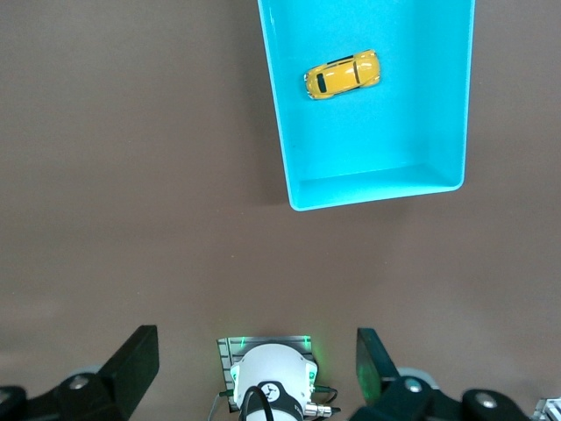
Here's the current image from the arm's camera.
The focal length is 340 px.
[request] How much does the yellow beetle car measure along its longest side?
[reply] 4.2 inches.
[request] Find the true width of the yellow beetle car.
[reply] 1.7 inches.
[request] For this photo, is the turquoise bin or the yellow beetle car closer to the camera?
[reply] The yellow beetle car.
